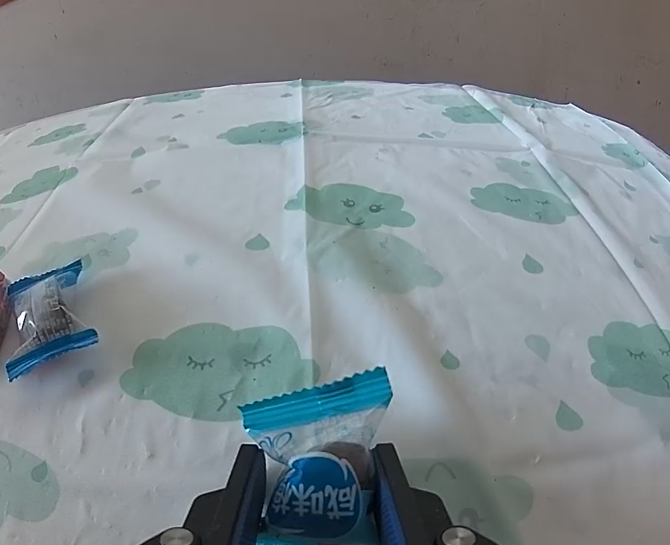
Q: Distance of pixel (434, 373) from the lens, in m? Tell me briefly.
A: The distance between the lens and pixel (434, 373) is 0.150 metres.
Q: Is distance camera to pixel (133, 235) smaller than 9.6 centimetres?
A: No
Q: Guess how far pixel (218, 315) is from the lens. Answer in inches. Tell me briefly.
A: Along the camera's viewing axis, pixel (218, 315) is 6.7 inches out.
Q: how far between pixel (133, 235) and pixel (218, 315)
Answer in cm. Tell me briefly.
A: Measured in 3D, the distance from pixel (133, 235) to pixel (218, 315) is 8.4 centimetres.
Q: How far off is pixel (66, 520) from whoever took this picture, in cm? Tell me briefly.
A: Looking through the camera, pixel (66, 520) is about 10.1 centimetres away.
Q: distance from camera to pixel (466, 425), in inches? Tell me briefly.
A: Seen from the camera, pixel (466, 425) lies at a depth of 5.3 inches.
